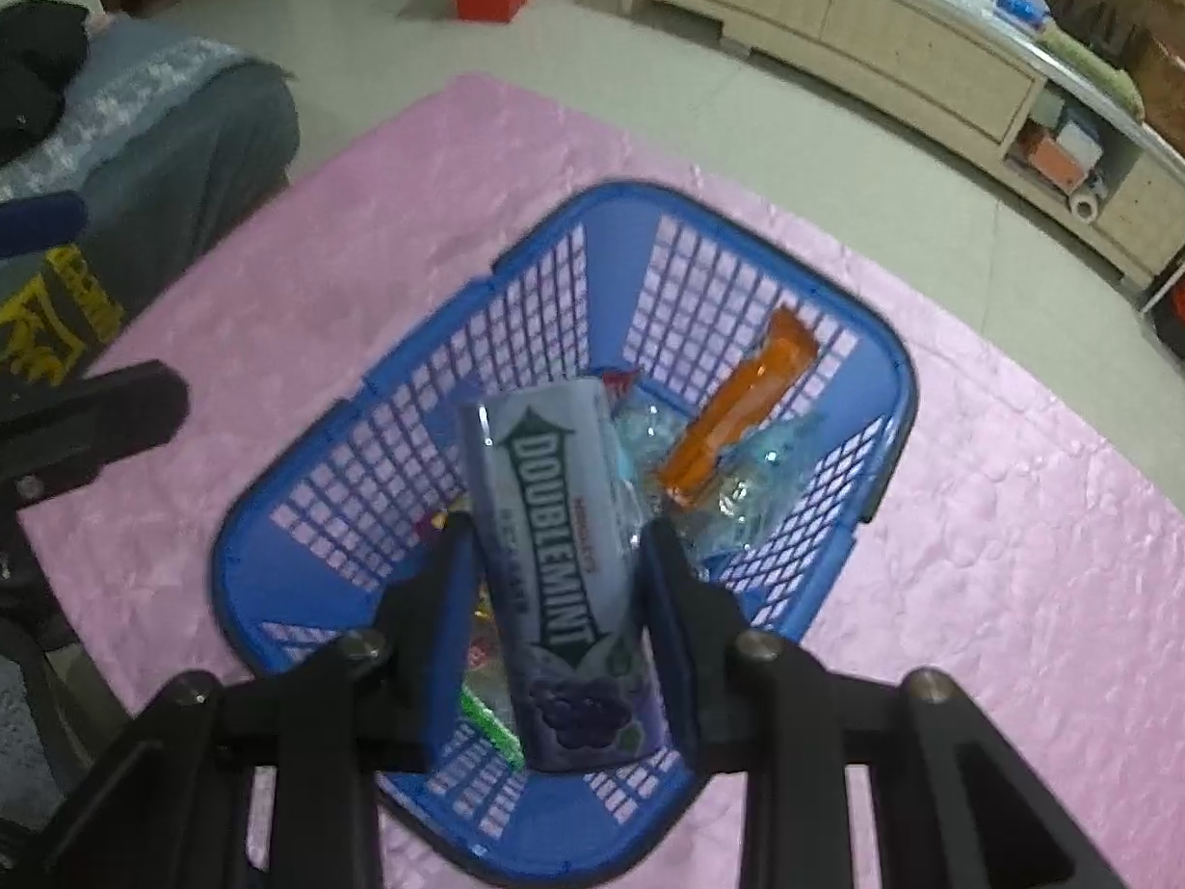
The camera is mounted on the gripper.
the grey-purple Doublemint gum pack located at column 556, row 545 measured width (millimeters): 26
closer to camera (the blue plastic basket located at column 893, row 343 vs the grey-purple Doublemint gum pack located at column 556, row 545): grey-purple Doublemint gum pack
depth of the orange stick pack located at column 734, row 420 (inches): 10.2
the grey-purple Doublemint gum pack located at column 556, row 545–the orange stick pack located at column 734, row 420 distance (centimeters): 18.4
